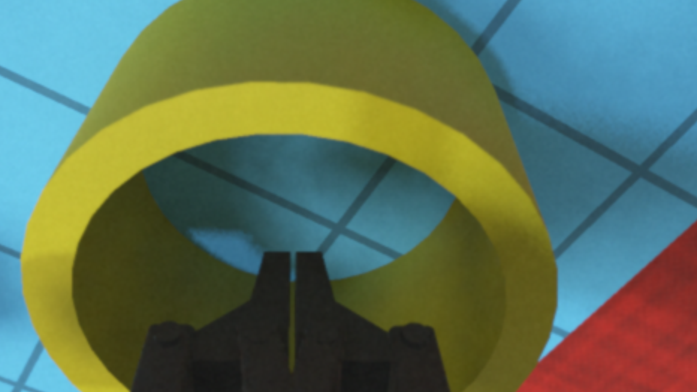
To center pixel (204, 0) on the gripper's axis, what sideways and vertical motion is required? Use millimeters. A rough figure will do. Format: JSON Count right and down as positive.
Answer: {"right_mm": -17, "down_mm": -48}
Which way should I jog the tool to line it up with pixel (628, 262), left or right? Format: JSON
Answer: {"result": "right"}
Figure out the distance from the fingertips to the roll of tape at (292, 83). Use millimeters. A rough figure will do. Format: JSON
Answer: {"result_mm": 54}
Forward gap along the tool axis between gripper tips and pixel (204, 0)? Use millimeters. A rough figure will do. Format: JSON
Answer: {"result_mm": 22}
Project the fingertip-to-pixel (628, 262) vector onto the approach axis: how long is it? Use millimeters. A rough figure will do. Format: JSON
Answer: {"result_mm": 27}
